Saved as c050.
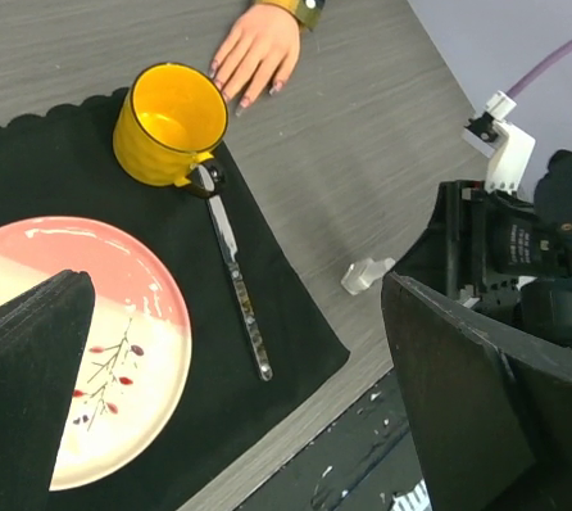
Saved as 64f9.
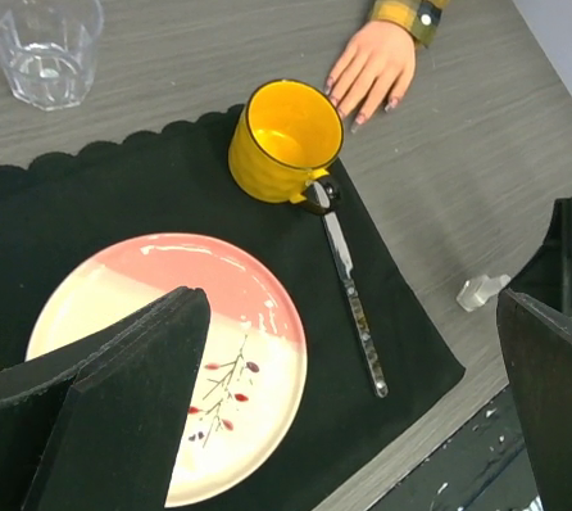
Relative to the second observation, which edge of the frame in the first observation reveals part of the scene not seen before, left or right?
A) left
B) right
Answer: B
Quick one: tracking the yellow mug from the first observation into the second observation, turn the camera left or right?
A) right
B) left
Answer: A
